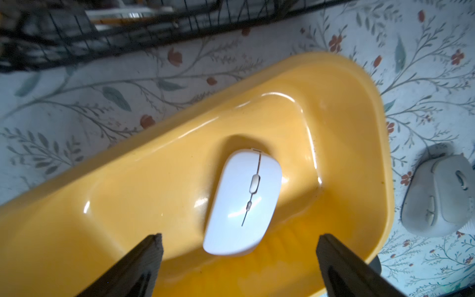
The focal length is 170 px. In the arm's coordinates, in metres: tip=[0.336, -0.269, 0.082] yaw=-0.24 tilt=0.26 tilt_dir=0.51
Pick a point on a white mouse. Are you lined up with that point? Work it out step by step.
White mouse: pixel (248, 191)
Going straight down, the gripper lands at: (226, 198)
Error right in the image ≈ 0.017 m
Error up in the image ≈ 0.005 m
Image right, in the arm's axes = (cos(yaw), sin(yaw)) = (cos(-0.24), sin(-0.24)) = (0.971, -0.238)
Image up, in the arm's axes = (-sin(yaw), cos(yaw)) = (0.238, 0.971)
Move = error right × image right + error up × image up = 0.017 × (0.971, -0.238) + 0.005 × (0.238, 0.971) = (0.018, 0.001) m
New position = tip + move = (0.336, -0.269) + (0.018, 0.001) = (0.354, -0.268) m
Length of the move = √(0.018² + 0.001²) = 0.018 m
Lined up (within 0.02 m)? 0.018 < 0.02, so yes
